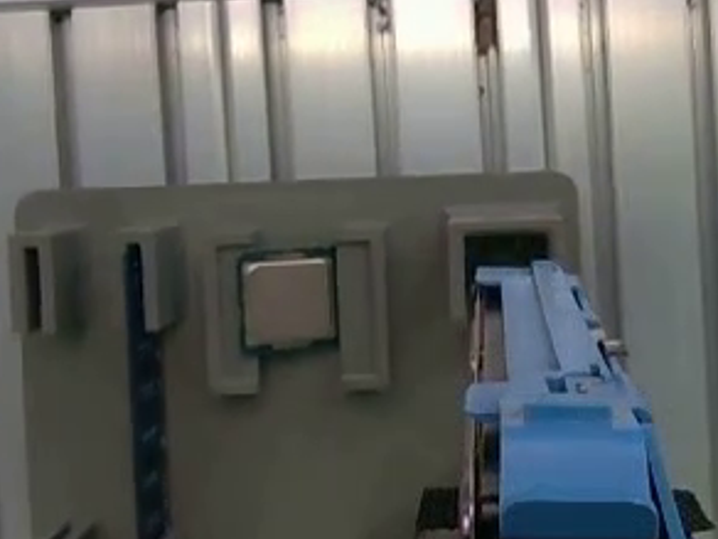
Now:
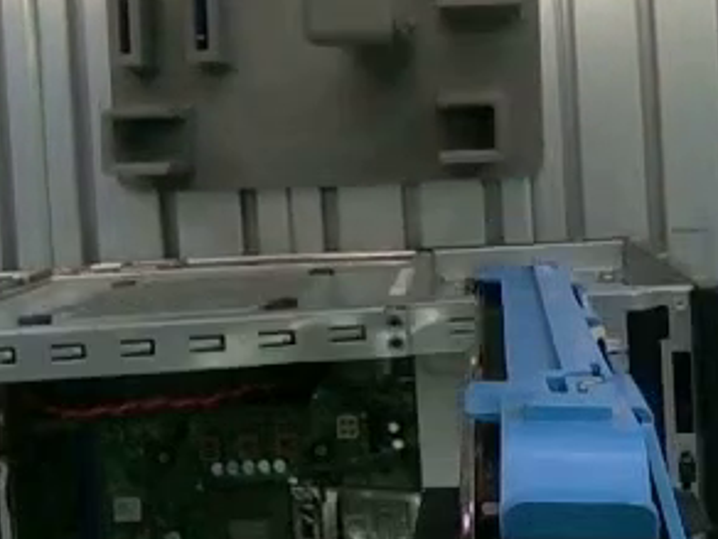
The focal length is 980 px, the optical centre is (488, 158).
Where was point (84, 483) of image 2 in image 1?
out of view
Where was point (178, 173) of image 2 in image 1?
out of view
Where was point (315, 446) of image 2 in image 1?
out of view
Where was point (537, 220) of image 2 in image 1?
out of view
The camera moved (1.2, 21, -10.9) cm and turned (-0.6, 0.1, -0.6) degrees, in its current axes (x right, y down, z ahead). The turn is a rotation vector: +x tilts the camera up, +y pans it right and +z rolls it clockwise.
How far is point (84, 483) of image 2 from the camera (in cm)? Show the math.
Same point in image 1: out of view, so can't triangulate
Depth by eye: about 45.9 cm
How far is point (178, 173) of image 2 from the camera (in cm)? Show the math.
Same point in image 1: out of view, so can't triangulate
Depth by eye: about 47.0 cm
